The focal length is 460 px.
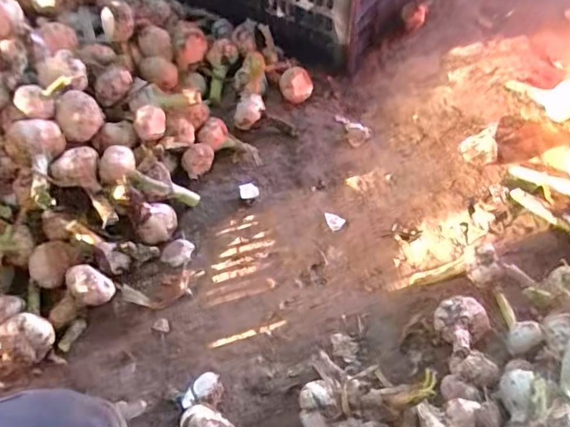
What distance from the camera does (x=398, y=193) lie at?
2.138 feet

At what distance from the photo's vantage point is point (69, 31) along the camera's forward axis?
0.625m

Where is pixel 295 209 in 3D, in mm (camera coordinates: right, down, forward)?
(14, -5, 630)

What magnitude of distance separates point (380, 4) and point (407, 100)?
17.4 cm

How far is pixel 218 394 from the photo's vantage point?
469 millimetres

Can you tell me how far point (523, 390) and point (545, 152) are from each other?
0.403m

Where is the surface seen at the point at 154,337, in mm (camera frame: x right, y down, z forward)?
(-146, 139, 520)

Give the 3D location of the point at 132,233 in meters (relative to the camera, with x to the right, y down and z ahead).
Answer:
(-0.187, 0.024, 0.575)

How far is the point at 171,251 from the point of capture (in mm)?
581

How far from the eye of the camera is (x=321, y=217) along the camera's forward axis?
621 mm

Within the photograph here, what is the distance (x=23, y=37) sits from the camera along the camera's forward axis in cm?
56.7

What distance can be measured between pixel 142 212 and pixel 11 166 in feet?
0.523

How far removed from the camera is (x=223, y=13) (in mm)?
865

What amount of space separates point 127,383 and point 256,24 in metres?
0.627

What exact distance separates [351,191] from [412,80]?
10.38 inches

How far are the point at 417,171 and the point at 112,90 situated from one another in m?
0.433

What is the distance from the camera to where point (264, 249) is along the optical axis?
590mm

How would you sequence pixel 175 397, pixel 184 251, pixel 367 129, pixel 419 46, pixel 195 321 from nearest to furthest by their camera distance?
pixel 175 397, pixel 195 321, pixel 184 251, pixel 367 129, pixel 419 46

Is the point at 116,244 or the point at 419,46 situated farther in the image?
the point at 419,46

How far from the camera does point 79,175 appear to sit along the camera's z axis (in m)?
0.530

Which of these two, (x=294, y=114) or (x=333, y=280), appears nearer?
(x=333, y=280)

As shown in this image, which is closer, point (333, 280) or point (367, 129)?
point (333, 280)

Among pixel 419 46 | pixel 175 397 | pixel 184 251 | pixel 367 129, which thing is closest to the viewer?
pixel 175 397
